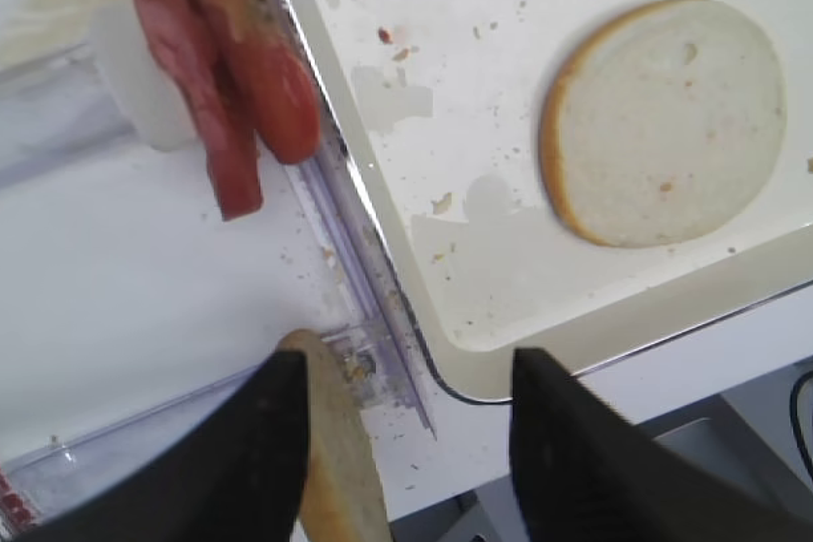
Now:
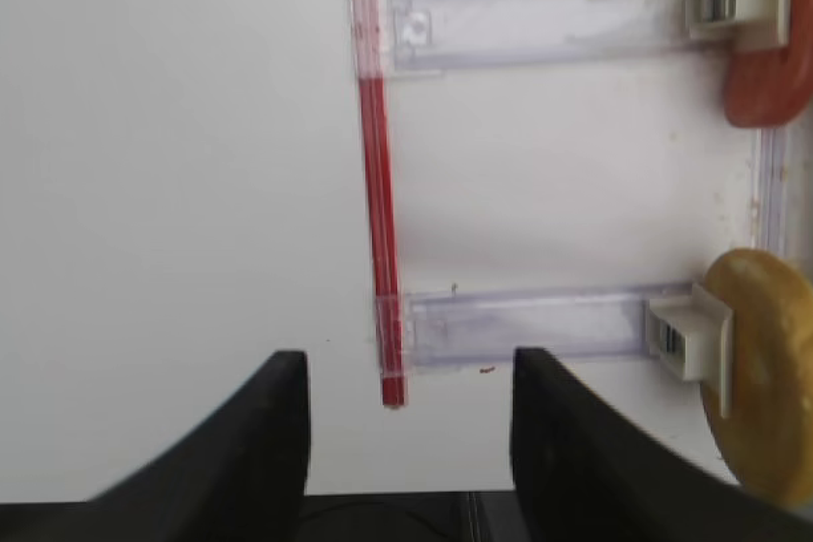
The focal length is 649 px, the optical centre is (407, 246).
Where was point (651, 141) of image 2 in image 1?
[184, 227]
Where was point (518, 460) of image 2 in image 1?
on the gripper
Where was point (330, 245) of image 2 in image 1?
out of view
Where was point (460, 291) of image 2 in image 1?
[62, 440]
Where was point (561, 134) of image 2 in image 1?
[78, 253]
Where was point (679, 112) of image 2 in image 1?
[198, 187]
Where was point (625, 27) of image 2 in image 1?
[85, 118]
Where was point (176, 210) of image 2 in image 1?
out of view
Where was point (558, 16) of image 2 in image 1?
out of view
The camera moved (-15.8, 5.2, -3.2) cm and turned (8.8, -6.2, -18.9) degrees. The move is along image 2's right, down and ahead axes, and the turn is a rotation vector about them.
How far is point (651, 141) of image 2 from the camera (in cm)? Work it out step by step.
Match in image 1: (184, 227)
Lens distortion: small
With the camera's turn undone = (184, 227) rotated by (-8.8, 6.2, 18.9) degrees = (260, 266)
Shift in x = 260 - 651 = -391 px
Pixels from centre = 260 - 407 = -147 px
Depth = (focal length * move right - pixels from centre * move ahead) / shift = (649 * (-15.8) - (-147) * (-3.2)) / (-391) = (-10254.2 - 470.4) / (-391) = -10724.6 / (-391) = 27.4 cm
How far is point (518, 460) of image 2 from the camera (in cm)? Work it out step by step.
Match in image 1: it moves with the camera, so can't triangulate
Depth by eye ≈ 11.3 cm
